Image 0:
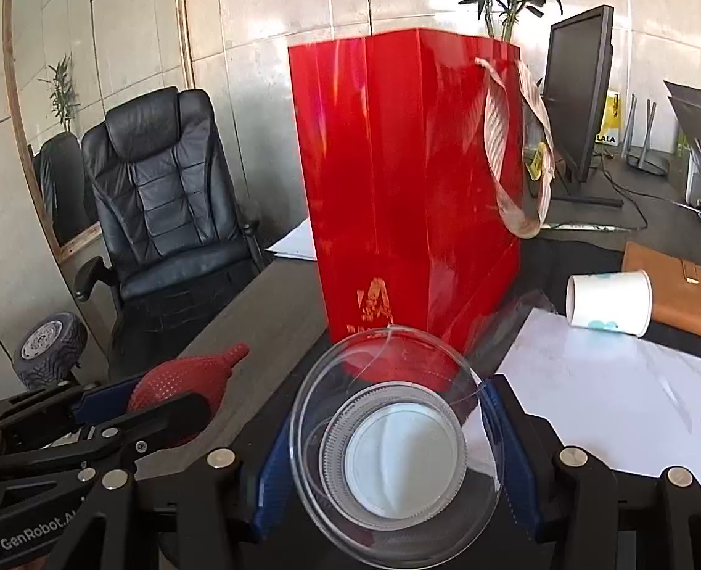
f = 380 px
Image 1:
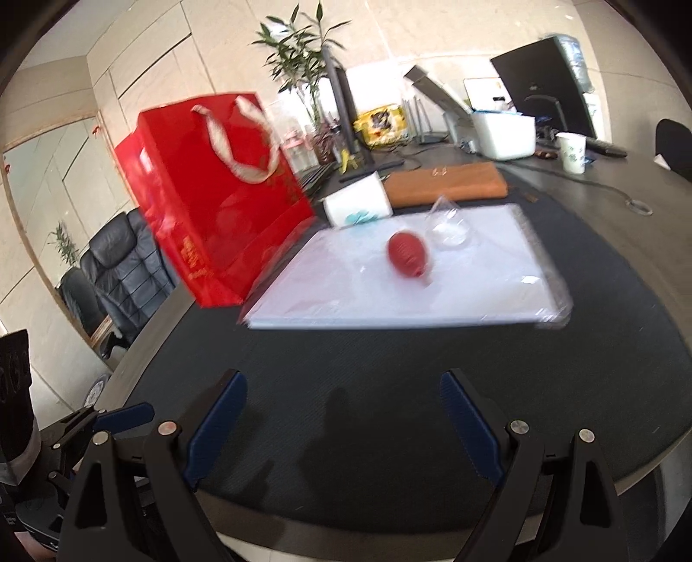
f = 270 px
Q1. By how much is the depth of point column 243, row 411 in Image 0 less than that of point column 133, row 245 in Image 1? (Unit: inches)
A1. 28.2

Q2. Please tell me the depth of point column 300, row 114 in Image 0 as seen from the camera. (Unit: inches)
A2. 9.3

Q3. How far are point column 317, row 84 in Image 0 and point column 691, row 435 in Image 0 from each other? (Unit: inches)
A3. 16.0

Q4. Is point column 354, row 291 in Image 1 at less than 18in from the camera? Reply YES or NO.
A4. YES

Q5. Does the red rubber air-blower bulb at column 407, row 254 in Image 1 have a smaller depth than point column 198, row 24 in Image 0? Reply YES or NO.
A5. YES

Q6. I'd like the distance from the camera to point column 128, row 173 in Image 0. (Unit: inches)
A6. 43.8

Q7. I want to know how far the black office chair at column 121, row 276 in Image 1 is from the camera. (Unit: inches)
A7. 40.9

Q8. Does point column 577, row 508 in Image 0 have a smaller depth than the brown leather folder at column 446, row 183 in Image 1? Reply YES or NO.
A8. YES

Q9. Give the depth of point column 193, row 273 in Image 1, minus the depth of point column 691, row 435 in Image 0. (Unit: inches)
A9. 5.1

